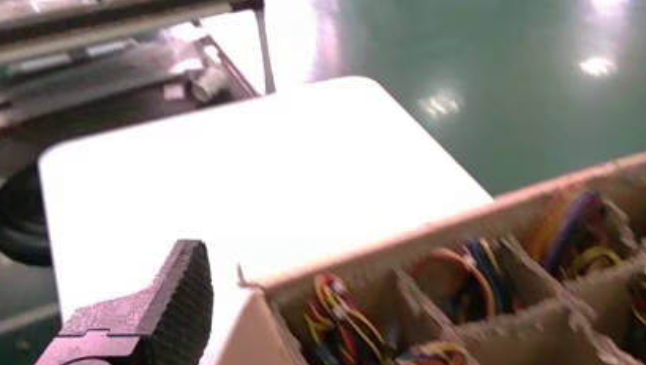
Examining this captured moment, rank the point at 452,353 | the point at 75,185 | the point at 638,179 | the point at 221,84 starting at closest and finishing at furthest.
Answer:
1. the point at 452,353
2. the point at 638,179
3. the point at 75,185
4. the point at 221,84

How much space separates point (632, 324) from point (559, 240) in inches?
3.38

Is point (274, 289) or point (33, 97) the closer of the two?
point (274, 289)

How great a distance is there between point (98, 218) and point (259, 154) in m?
0.252

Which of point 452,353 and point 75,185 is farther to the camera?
point 75,185

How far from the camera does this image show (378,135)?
1.085 metres

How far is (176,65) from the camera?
209.2 centimetres

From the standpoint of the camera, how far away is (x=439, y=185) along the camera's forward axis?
97.5 centimetres

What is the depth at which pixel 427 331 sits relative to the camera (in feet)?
1.469

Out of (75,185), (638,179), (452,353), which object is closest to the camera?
(452,353)

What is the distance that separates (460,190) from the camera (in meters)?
0.964

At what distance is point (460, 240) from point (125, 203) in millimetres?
618

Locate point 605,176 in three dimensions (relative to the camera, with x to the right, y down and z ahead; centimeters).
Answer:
(23.1, -0.5, 54.7)

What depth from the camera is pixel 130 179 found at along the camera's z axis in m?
1.037

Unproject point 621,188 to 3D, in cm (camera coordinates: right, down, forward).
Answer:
(24.8, 0.5, 55.2)

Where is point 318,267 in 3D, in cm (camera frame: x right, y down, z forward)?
(-0.3, 5.8, 47.0)

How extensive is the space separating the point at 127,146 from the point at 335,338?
75.2cm

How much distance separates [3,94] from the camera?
200.6cm

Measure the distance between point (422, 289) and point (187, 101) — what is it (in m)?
1.510

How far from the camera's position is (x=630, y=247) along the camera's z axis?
20.30 inches

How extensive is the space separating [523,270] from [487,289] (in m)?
0.062

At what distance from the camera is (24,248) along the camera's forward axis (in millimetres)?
1286

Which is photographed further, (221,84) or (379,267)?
(221,84)
